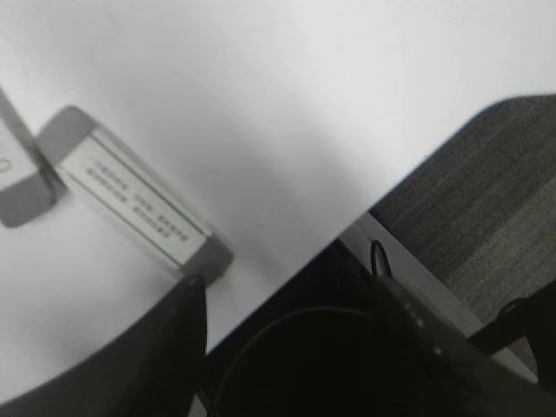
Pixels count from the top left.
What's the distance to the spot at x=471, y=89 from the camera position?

16.6 centimeters.

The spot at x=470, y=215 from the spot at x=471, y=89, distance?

109.1 centimeters.

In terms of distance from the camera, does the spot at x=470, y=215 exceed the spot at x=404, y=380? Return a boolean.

True

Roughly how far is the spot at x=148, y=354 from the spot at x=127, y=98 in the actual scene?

7.8 centimeters.

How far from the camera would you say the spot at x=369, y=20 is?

14.8 centimeters.

